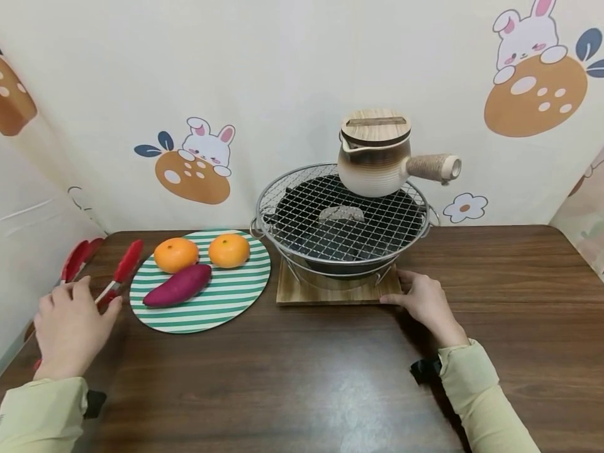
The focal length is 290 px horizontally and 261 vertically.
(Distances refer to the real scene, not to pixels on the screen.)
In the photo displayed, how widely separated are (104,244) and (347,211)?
1.774 ft

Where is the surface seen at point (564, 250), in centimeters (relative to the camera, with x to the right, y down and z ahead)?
(54.2, 5.5, 55.5)

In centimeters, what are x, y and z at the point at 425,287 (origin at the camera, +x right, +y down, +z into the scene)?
(18.5, 10.1, 42.2)

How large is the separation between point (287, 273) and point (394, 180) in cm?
25.7

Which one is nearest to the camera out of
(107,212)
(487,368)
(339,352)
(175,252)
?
(487,368)

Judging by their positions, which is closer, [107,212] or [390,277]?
[390,277]

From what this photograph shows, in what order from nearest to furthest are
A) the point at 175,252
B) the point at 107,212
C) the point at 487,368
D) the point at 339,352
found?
the point at 487,368 → the point at 339,352 → the point at 175,252 → the point at 107,212

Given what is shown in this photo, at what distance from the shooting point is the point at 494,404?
0.319 m

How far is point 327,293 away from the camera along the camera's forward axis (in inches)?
19.47

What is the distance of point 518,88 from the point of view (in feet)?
1.326

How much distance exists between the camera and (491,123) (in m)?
0.445

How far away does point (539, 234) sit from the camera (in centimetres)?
59.3

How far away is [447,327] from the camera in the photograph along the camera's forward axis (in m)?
0.373

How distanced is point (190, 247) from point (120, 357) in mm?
216

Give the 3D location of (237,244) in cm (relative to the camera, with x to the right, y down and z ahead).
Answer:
(-12.0, 3.7, 55.9)

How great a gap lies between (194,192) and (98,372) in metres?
0.343

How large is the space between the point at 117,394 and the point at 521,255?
0.737 m

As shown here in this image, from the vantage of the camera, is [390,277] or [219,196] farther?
[219,196]

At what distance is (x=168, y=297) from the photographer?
1.639ft

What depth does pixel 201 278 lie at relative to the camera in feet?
1.744

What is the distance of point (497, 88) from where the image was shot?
1.349 ft

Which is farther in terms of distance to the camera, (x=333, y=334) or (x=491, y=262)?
(x=491, y=262)

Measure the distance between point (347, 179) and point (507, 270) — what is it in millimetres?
379
